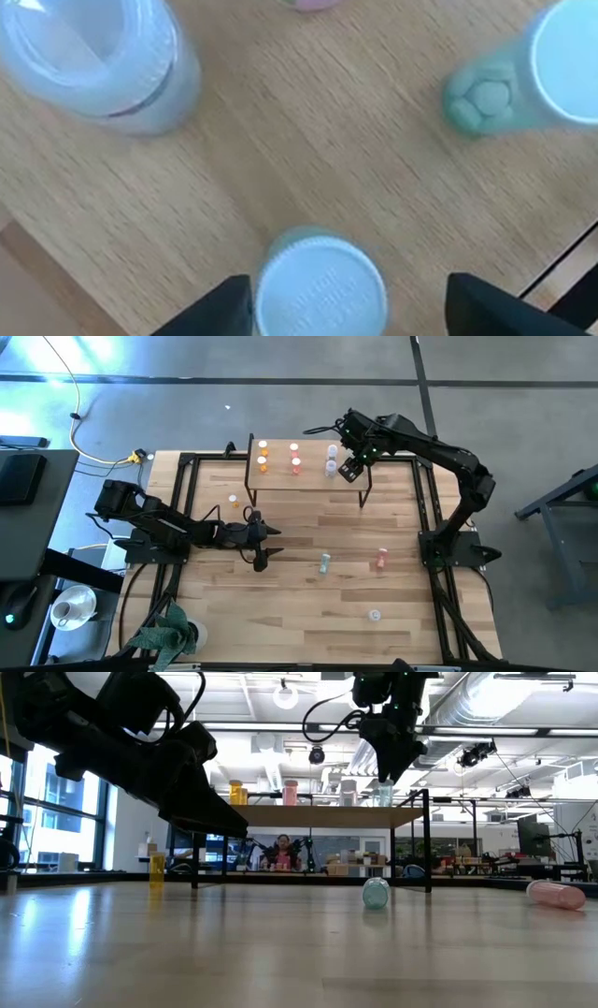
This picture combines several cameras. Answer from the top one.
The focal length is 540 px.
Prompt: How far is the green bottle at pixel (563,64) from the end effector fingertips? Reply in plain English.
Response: That's about 2.4 in.

